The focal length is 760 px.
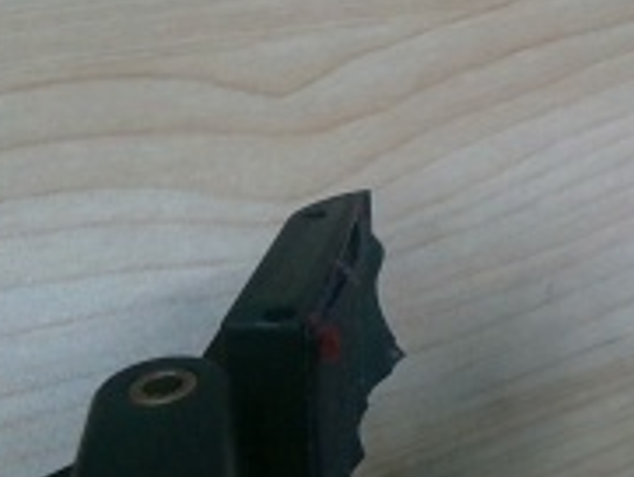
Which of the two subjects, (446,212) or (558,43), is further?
(558,43)

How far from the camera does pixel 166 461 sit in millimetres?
65

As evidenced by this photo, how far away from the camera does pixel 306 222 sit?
0.098 metres

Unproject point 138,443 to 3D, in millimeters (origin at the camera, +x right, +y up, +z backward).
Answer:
(-14, -17, -68)

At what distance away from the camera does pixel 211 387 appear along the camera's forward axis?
74 millimetres

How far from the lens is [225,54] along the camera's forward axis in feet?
0.538

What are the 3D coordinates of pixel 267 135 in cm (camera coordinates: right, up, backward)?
(-0.9, 2.0, -15.4)

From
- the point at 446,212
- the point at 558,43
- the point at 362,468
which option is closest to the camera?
the point at 362,468

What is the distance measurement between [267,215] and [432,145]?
0.036 m

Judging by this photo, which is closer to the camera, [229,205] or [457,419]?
[457,419]

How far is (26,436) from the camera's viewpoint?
127mm

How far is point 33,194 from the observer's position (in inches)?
5.83

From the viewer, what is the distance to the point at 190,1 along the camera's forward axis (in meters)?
0.171

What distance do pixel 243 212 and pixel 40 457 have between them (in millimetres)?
51

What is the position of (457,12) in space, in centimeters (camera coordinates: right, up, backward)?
(3.2, 5.2, -17.0)

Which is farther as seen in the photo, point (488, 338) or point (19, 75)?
point (19, 75)

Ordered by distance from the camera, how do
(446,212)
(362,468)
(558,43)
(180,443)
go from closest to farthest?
(180,443)
(362,468)
(446,212)
(558,43)

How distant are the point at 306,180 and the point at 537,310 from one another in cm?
5.0

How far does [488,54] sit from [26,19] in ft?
0.315

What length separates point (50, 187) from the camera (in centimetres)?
14.9

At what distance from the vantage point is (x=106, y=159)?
152mm

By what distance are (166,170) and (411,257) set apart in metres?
0.049

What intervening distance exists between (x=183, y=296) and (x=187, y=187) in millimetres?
22
